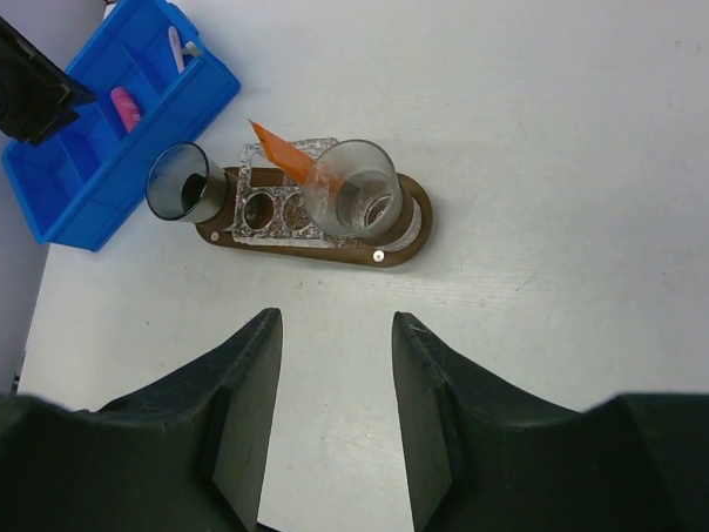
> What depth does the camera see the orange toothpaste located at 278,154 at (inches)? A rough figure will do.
15 in.
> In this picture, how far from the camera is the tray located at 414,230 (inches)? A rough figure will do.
18 in.
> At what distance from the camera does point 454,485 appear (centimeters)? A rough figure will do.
7 cm.
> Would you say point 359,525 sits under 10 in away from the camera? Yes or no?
No.
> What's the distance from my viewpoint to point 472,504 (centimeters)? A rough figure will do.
6 cm.
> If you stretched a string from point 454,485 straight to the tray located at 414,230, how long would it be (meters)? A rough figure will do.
0.39 m.
